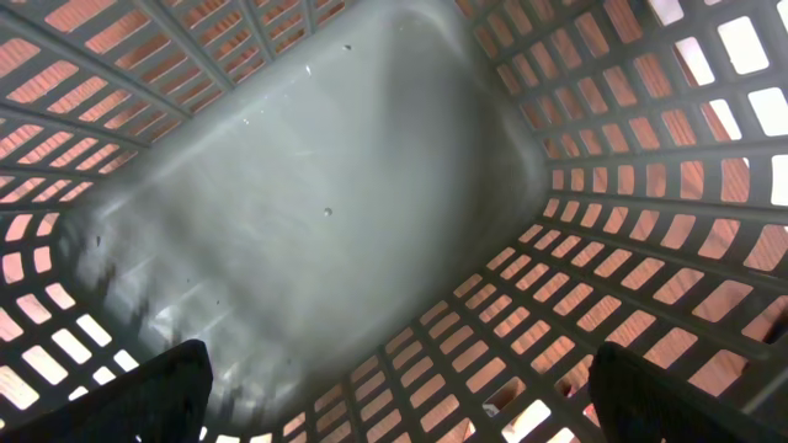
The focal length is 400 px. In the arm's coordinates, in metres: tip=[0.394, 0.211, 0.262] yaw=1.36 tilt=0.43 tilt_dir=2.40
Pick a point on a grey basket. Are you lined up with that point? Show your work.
Grey basket: pixel (644, 266)
Spot straight below the gripper: (332, 241)
Gap right in the picture ≈ 0.167 m
Gap up in the picture ≈ -0.001 m
Picture right, in the arm's axes = (cos(yaw), sin(yaw)) = (cos(1.36), sin(1.36)) = (0.209, 0.978)
Picture up, in the arm's axes = (-sin(yaw), cos(yaw)) = (-0.978, 0.209)
Move = gap right · picture right + gap up · picture up = 0.167 · (0.209, 0.978) + (-0.001) · (-0.978, 0.209) = (0.036, 0.163) m
Goal = tip + move = (0.394, 0.211) + (0.036, 0.163) = (0.430, 0.374) m
Distance to move = √(0.036² + 0.163²) = 0.167 m
Lined up (within 0.02 m)? 0.167 ≥ 0.02, so no
